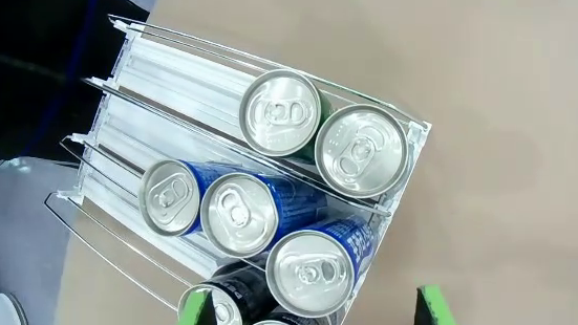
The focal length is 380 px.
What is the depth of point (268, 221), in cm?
21.9
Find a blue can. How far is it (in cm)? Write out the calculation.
Position in the image: (250, 209)
Opposite edges: (239, 170), (279, 238)
Size in the image = sqrt((279 - 239)^2 + (238 - 170)^2) = 79 px
Physical size: about 4.8 cm
Distance from the camera = focal length * physical size / size in the image = 380 * 4.8 / 79 = 23.1 cm
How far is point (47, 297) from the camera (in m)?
1.60
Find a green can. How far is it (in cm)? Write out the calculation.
Position in the image: (285, 109)
Opposite edges: (268, 155), (299, 73)
Size in the image = sqrt((299 - 268)^2 + (155 - 73)^2) = 88 px
Physical size: about 5.1 cm
Distance from the camera = focal length * physical size / size in the image = 380 * 5.1 / 88 = 22.0 cm
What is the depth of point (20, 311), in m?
1.64
